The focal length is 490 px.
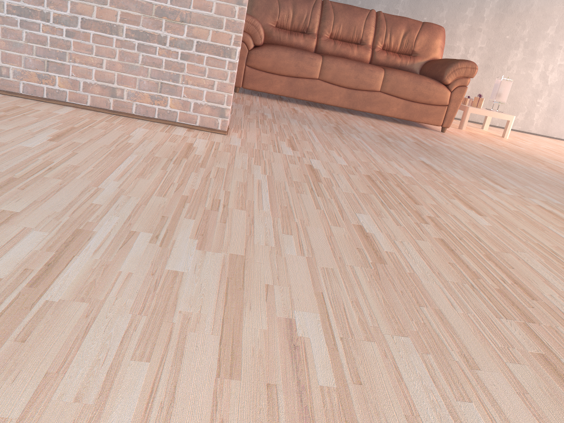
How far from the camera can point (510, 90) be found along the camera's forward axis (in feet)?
20.1

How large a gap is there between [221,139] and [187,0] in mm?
642

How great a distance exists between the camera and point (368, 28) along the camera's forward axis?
15.7 ft

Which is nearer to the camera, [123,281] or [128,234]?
[123,281]

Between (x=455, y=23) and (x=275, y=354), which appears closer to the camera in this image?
(x=275, y=354)

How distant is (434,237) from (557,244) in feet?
1.76

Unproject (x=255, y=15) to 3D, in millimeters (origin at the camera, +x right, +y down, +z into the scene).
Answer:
(-251, -1877, 4683)

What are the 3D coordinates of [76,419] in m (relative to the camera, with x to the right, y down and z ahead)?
(-0.26, 0.26, 0.61)

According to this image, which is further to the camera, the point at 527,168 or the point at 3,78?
the point at 527,168

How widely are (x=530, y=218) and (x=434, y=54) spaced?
3324 mm

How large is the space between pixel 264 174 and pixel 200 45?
0.82 m

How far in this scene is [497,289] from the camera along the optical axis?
126 cm

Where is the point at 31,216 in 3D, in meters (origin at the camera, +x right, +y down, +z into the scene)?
(-0.58, 0.01, 1.13)

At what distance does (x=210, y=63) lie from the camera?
2.32 metres

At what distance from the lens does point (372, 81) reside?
14.0 ft

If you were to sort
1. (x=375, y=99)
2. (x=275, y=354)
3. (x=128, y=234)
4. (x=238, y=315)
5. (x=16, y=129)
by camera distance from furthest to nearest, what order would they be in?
(x=375, y=99)
(x=16, y=129)
(x=128, y=234)
(x=238, y=315)
(x=275, y=354)

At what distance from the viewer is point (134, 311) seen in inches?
33.5

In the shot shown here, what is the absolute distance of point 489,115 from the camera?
506cm

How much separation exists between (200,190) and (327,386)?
91 centimetres

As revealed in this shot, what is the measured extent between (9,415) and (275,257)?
68 centimetres

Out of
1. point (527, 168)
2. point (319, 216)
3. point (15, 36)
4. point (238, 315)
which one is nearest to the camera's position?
point (238, 315)

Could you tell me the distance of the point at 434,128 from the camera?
467 cm

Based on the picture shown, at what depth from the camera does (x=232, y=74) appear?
2.35m
